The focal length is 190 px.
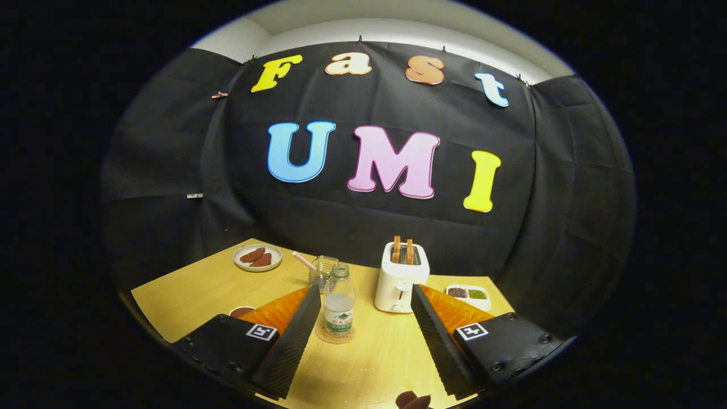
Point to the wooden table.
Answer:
[193,289]

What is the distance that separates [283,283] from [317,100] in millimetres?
874

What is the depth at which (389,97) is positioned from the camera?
2.170ft

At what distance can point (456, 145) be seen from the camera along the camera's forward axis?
677 mm

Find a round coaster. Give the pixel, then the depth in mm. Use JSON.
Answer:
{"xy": [338, 339], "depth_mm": 301}

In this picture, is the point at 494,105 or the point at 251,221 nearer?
the point at 494,105

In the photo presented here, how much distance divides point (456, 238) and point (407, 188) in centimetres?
33.5

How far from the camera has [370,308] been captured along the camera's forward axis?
1.481ft

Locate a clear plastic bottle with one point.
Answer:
[339,304]

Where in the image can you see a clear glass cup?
(322, 271)

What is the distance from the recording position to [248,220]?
2.824 feet

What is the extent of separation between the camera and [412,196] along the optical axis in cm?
73.1

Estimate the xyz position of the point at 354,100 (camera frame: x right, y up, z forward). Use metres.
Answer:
(-0.062, 0.560, 0.676)

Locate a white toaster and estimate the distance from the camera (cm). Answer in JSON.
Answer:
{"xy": [400, 278], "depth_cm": 42.3}

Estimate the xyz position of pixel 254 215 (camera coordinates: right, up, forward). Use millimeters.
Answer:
(-595, -22, 844)

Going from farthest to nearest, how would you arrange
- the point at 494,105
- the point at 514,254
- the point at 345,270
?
the point at 514,254, the point at 494,105, the point at 345,270

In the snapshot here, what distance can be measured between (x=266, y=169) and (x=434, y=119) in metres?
0.803

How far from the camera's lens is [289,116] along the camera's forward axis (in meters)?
0.712

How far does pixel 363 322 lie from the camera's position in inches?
15.32

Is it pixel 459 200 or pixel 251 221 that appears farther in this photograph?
pixel 251 221

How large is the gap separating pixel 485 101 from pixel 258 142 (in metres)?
1.145

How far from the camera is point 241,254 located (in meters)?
0.609

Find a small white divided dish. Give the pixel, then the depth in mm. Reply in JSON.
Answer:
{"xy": [468, 295], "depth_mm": 505}
